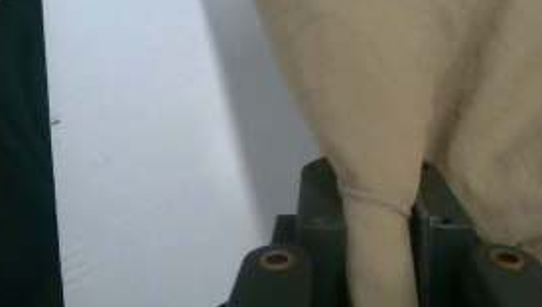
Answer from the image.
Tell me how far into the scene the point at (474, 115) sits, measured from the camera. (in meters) Around 0.095 m.
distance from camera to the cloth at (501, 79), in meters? About 0.093 m.
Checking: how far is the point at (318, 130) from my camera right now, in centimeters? 8.5 cm or so.
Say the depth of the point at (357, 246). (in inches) 3.0 in or so.
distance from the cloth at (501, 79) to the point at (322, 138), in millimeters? Looks like 45 mm.
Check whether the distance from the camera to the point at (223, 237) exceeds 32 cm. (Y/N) N
